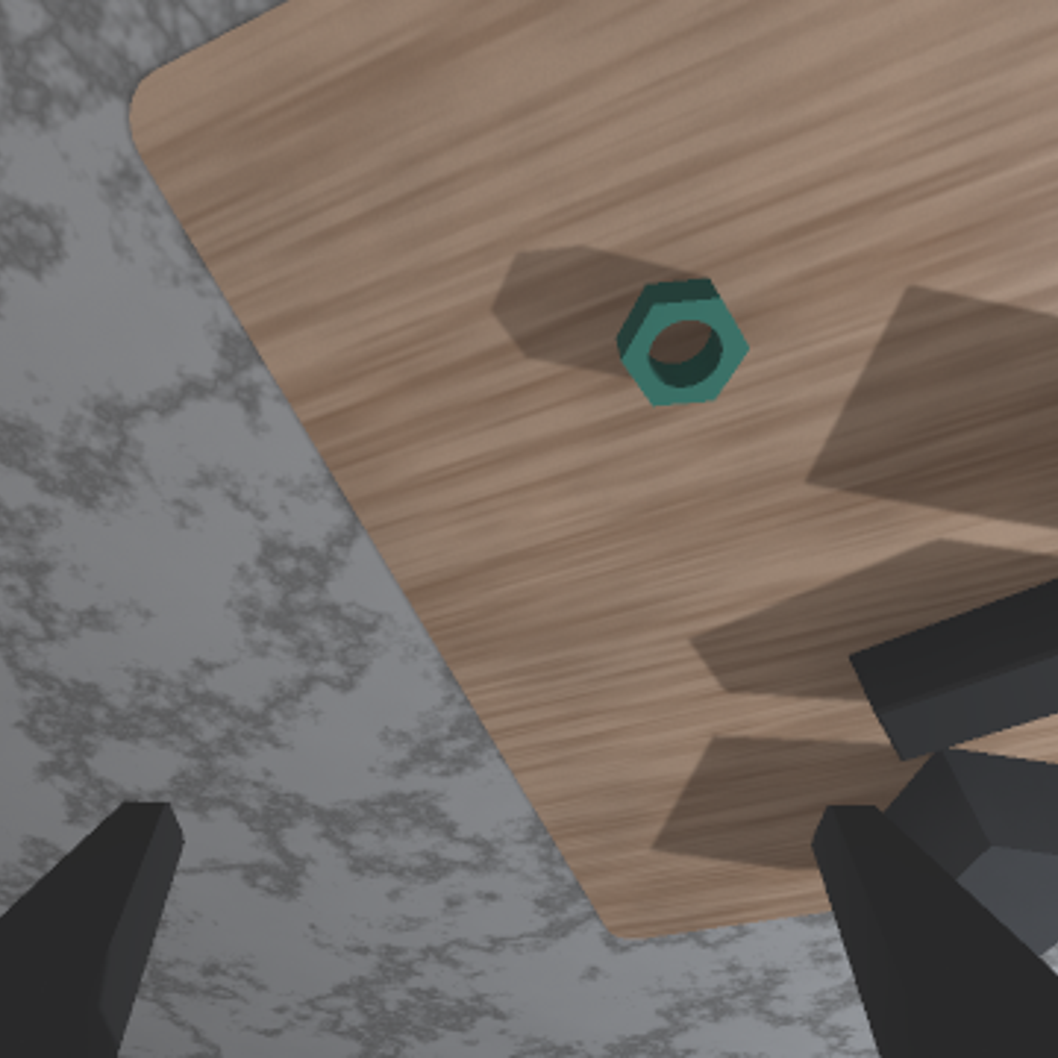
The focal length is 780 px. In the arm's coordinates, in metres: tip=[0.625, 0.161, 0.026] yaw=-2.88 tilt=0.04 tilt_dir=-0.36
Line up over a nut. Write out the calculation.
Nut: at (692, 371)
Spot straight below the gripper: (507, 432)
Gap right in the picture ≈ 0.045 m
Gap up in the picture ≈ 0.022 m
Picture right, in the arm's axes = (cos(yaw), sin(yaw)) = (cos(-2.88), sin(-2.88)) = (-0.966, -0.259)
Picture up, in the arm's axes = (-sin(yaw), cos(yaw)) = (0.259, -0.966)
Move = gap right · picture right + gap up · picture up = 0.045 · (-0.966, -0.259) + 0.022 · (0.259, -0.966) = (-0.038, -0.033) m
Target = tip + move = (0.625, 0.161) + (-0.038, -0.033) = (0.587, 0.128) m
Length of the move = √((-0.038)² + (-0.033)²) = 0.050 m
Lined up already (within 0.02 m)? 0.050 ≥ 0.02, so no
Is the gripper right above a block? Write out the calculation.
Block: at (1009, 662)
Spot straight below the gripper: (507, 432)
Gap right in the picture ≈ 0.145 m
Gap up in the picture ≈ -0.059 m
Picture right, in the arm's axes = (cos(yaw), sin(yaw)) = (cos(-2.88), sin(-2.88)) = (-0.966, -0.259)
Picture up, in the arm's axes = (-sin(yaw), cos(yaw)) = (0.259, -0.966)
Move = gap right · picture right + gap up · picture up = 0.145 · (-0.966, -0.259) + (-0.059) · (0.259, -0.966) = (-0.155, 0.019) m
Target = tip + move = (0.625, 0.161) + (-0.155, 0.019) = (0.470, 0.180) m
Length of the move = √((-0.155)² + 0.019²) = 0.156 m
Lined up (within 0.02 m)? 0.156 ≥ 0.02, so no
